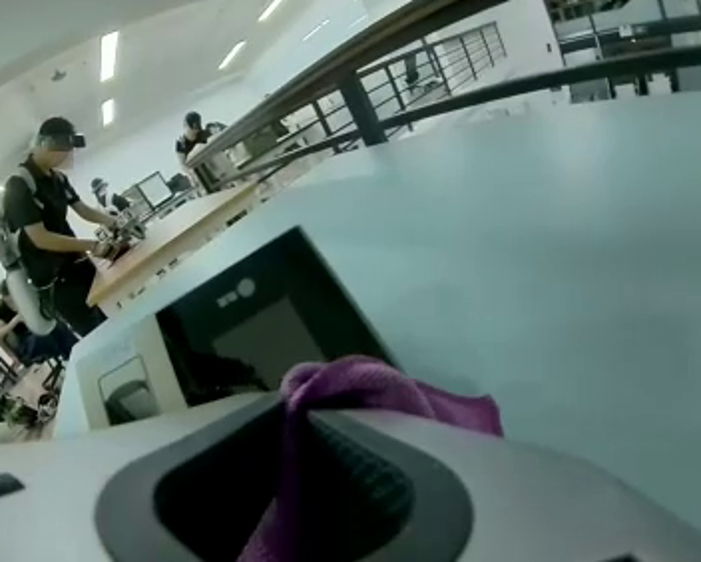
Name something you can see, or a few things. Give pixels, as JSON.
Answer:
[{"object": "person", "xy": [52, 238]}]

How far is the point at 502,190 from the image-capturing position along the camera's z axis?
0.30 metres

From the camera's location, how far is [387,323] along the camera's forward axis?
225mm

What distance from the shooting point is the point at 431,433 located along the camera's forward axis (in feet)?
0.26

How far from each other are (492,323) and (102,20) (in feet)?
8.16

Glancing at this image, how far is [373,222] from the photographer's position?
1.232 feet

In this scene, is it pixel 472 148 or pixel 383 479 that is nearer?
pixel 383 479

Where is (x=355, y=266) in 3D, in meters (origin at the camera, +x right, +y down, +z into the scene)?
(0.005, -0.015, 0.311)

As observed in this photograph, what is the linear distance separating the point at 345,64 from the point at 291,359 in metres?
0.79

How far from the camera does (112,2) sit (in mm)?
1061

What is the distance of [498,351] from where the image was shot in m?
0.17

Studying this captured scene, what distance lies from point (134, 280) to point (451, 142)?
1.05 meters

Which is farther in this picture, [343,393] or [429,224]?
[429,224]

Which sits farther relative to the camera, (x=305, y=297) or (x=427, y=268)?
(x=427, y=268)

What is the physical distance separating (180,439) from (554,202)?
0.31 m

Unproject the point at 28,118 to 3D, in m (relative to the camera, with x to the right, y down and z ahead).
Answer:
(-4.822, -2.390, 2.534)

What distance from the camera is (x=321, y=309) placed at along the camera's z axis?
13.7 centimetres

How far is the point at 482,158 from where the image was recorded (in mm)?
391
